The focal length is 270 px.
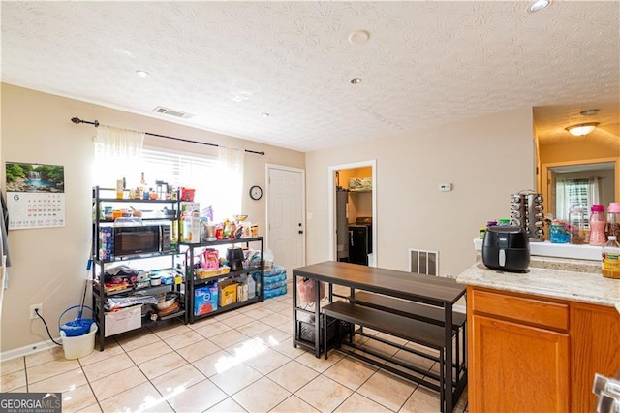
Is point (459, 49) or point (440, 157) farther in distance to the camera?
point (440, 157)

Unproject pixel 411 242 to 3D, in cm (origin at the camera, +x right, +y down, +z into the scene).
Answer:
(150, 54, 403)

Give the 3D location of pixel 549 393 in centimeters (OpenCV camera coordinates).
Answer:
(121, 94, 137)

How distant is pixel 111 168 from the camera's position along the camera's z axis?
2977 mm

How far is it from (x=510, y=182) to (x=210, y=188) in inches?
152

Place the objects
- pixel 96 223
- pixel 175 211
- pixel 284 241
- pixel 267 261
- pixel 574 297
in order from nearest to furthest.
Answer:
pixel 574 297, pixel 96 223, pixel 175 211, pixel 267 261, pixel 284 241

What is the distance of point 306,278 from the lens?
2.51 m

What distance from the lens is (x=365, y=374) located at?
2174 mm

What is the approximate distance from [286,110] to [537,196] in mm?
2443

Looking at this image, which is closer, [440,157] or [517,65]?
[517,65]

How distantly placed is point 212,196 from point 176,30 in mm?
2498

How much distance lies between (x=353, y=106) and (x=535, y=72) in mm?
1591

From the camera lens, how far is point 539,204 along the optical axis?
1.91 meters

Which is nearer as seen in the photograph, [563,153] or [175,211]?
[175,211]

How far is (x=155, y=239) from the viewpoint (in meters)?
2.99

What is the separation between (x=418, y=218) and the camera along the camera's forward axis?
397 cm

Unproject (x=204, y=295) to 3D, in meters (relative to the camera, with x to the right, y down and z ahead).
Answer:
(-1.27, 1.07, 3.27)

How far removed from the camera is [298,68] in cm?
219

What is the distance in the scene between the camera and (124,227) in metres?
2.76

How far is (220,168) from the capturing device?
4.00 metres

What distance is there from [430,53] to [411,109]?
45.7 inches

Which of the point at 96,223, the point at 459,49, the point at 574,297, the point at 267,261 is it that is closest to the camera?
the point at 574,297

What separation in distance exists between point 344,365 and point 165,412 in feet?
4.43
